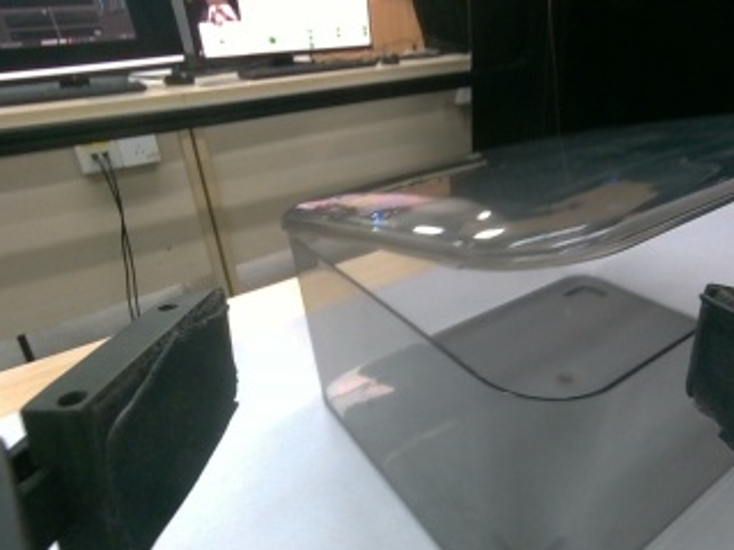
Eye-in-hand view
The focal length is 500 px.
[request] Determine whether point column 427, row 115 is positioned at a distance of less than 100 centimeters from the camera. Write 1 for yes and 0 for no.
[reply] 0
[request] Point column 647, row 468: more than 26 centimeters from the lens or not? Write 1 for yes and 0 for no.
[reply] 0
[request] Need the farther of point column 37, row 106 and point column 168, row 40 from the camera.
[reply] point column 168, row 40
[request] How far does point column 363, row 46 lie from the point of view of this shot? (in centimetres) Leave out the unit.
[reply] 176
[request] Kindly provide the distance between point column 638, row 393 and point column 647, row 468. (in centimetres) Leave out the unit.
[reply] 4
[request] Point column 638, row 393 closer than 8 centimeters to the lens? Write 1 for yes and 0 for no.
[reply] 0
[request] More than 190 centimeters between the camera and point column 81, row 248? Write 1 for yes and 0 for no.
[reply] 0
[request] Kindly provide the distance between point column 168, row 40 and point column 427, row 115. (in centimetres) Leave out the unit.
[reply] 81
